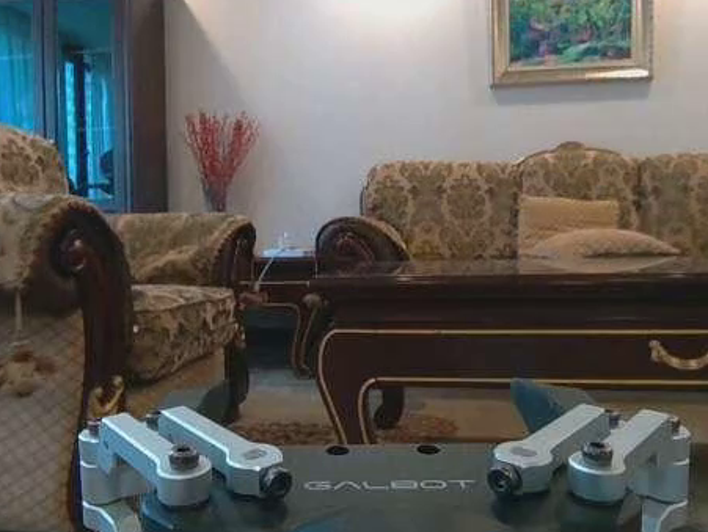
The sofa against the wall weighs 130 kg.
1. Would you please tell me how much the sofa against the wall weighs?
The sofa against the wall weighs 130 kg.
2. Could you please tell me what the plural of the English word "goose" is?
Geese
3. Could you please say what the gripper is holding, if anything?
It isn't holding anything.
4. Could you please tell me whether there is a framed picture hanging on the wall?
Yes, there is.
5. Where along the depth axis is the spot at (627, 190), counting from the camera? No need to be exact. Reply in plain English.
Looking through the camera, the spot at (627, 190) is about 288 centimetres away.
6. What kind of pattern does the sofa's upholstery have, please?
A floral, damask-like pattern
7. How much extra depth does the spot at (328, 87) have over the table at (570, 320)? No need to be exact. Reply in plain English.
Measured from the camera, the spot at (328, 87) sits behind the table at (570, 320) by 219 centimetres.
